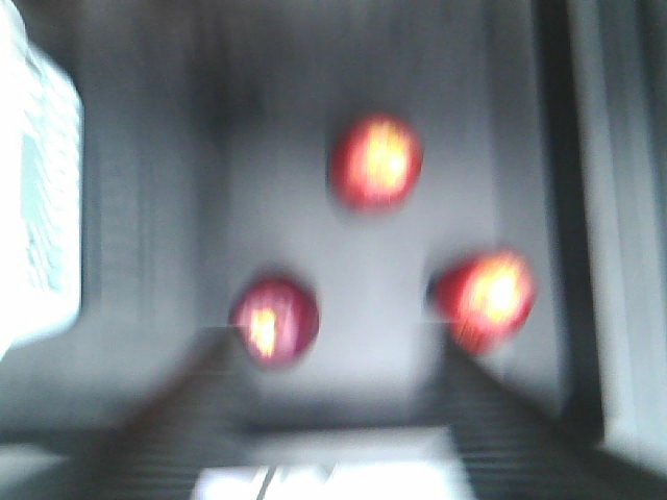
Q1. Depth estimate for the point at (89, 326), please. (Unit: millimeters)
A1. 455

Q2. At what distance from the camera does the point at (426, 84) appear? (Unit: millimeters)
A2. 476

Q3. Please compare the point at (149, 424) and the point at (192, 105) and say which is nearer to the camera.
A3. point at (149, 424)

Q4. Estimate the true distance between the point at (192, 105) and the point at (417, 300). (Unit: millimeters)
A4. 273

Q5. distance camera the point at (314, 28)
(Unit: millimeters)
A5. 488

Q6. which one is more distant the point at (417, 300) or the point at (597, 307)
A6. point at (417, 300)

Q7. Can you measure the point at (314, 28) to the point at (149, 424)? (Unit: millimeters)
A7. 464

